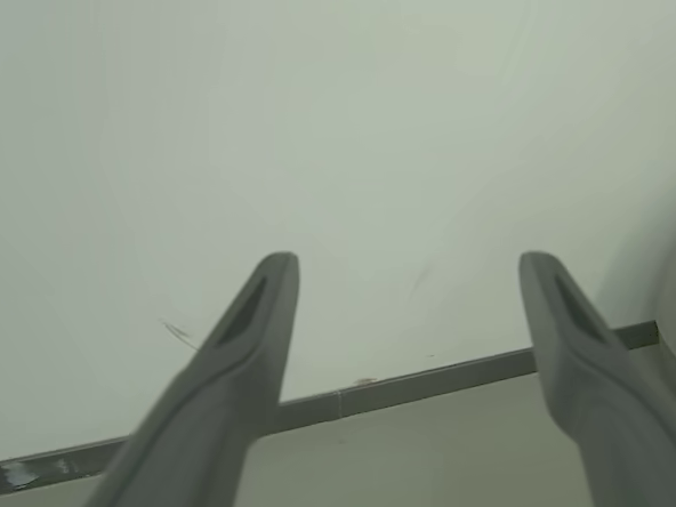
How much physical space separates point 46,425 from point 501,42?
62.3 centimetres

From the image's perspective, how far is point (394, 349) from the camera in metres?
0.70

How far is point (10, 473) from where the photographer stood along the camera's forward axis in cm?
68.6

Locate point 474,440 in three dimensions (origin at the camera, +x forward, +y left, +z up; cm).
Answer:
(68.8, -16.8, -22.7)

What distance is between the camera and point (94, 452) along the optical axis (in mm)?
693

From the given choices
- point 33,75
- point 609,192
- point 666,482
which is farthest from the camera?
point 609,192

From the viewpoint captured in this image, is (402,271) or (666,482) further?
(402,271)

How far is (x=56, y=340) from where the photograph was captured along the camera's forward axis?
0.60 metres

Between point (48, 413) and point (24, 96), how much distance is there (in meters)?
0.35

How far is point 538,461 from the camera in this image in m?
0.66

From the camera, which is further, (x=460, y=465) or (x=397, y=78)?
(x=460, y=465)

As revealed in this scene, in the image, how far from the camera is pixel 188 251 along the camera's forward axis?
0.57 m

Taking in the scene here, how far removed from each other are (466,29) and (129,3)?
0.923ft

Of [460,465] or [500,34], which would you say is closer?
[500,34]

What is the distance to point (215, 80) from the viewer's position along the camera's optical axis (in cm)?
47.7

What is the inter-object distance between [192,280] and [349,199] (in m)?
0.18

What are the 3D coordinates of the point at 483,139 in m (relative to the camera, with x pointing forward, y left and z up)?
(0.552, -0.151, 0.116)

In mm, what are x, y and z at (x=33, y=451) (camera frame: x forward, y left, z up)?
(682, 329, -215)

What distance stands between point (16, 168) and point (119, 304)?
0.531 ft

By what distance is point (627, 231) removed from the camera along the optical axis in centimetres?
65.9

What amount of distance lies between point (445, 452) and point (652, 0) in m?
0.55

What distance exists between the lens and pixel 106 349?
0.62m

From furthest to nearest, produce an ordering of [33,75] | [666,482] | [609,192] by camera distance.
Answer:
[609,192] > [33,75] > [666,482]
